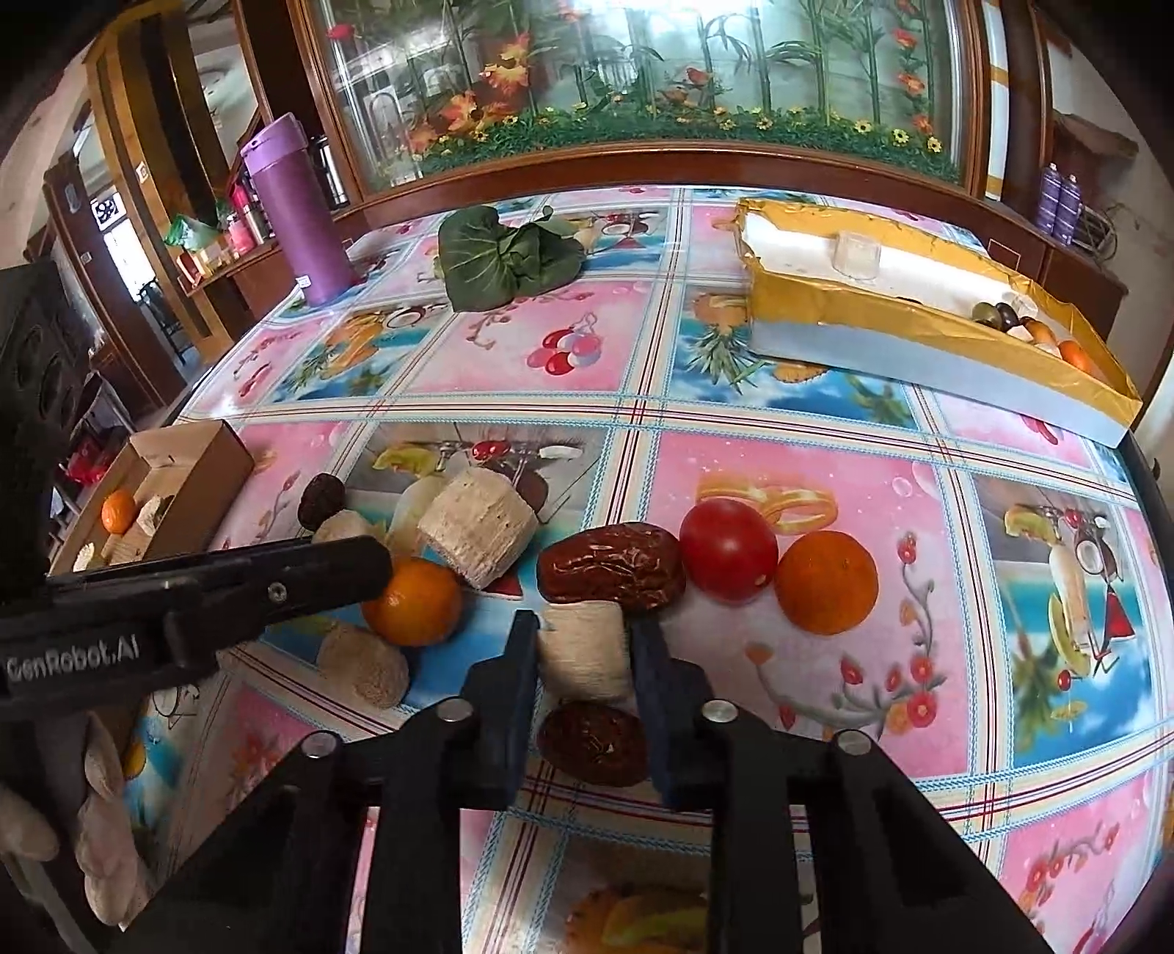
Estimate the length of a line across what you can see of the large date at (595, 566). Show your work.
Real span ≈ 4.3 cm
Edge pixels: (536, 566), (682, 566)
Apparent span = 682 - 536 = 146 px
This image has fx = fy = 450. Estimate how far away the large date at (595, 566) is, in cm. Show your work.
Distance = focal length · real span / apparent span = 450 · 4.3 / 146 = 13.3 cm
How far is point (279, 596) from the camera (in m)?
0.093
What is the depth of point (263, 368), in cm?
32.2
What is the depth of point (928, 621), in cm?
11.6
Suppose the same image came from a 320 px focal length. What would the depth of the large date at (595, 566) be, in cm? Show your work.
Distance = focal length · real span / apparent span = 320 · 4.3 / 146 = 9.4 cm
